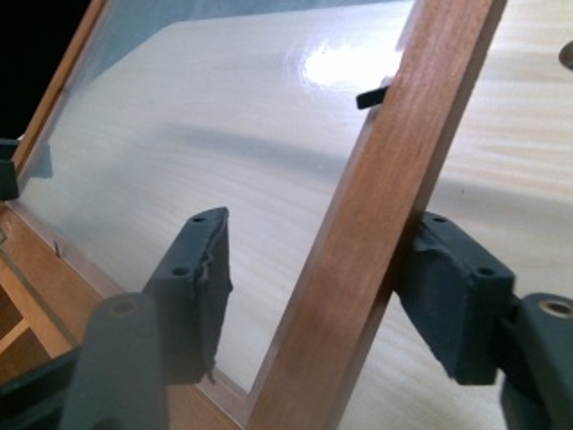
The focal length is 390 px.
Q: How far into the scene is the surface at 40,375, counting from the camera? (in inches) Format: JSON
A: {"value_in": 2.4}
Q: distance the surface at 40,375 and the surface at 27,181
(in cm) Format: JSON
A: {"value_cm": 24.0}
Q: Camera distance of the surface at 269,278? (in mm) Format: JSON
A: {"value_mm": 195}
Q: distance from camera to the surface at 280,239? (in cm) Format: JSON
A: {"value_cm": 21.0}
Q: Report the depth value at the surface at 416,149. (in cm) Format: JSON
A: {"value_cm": 8.0}
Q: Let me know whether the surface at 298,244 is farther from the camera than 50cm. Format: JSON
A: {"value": false}
